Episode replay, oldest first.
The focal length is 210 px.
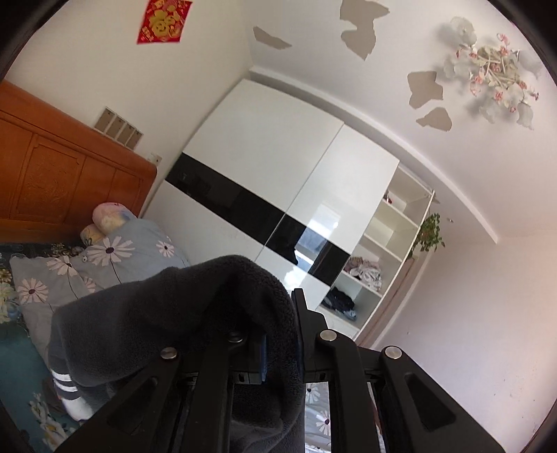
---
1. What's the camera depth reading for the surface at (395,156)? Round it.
5 ft
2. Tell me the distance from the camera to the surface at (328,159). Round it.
5 ft
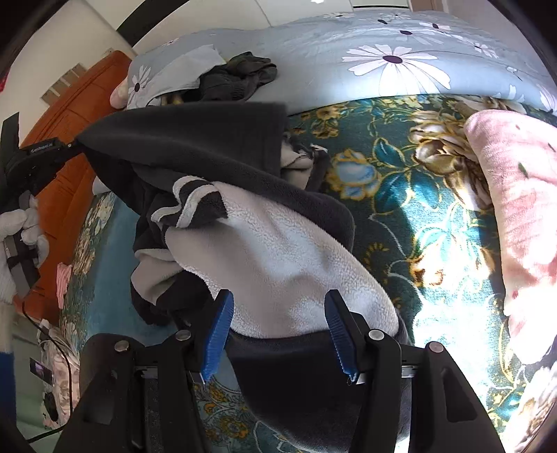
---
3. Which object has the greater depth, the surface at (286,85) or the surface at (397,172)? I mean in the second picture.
the surface at (286,85)
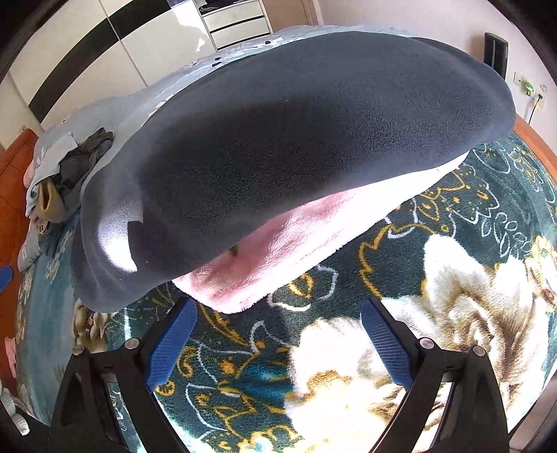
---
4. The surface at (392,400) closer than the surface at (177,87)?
yes
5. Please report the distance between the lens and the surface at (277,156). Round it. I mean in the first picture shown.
5 ft
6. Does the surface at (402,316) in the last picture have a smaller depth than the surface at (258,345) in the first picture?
no
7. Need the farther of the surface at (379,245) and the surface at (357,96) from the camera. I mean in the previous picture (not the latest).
the surface at (357,96)
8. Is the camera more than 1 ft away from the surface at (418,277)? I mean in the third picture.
no
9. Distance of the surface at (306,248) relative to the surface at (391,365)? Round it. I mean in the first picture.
5 ft
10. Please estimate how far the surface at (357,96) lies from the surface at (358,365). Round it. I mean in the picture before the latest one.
1 ft
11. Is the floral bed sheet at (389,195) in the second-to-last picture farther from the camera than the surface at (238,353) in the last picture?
yes
